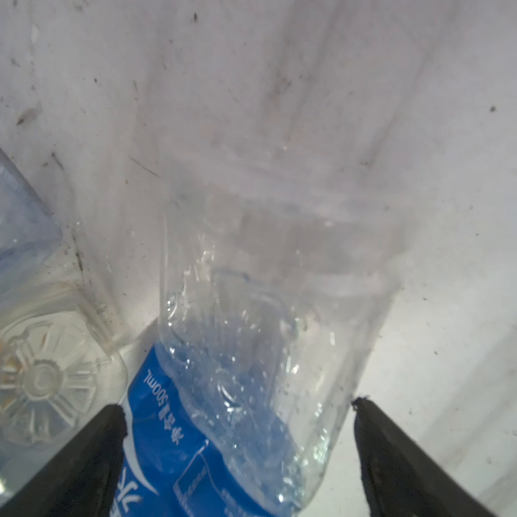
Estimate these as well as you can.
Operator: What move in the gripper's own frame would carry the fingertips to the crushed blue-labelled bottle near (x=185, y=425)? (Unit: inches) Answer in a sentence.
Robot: The fingertips will meet the crushed blue-labelled bottle near (x=185, y=425) after a gripper-frame move of 0.7 in left, 0.7 in down and 0.3 in forward.
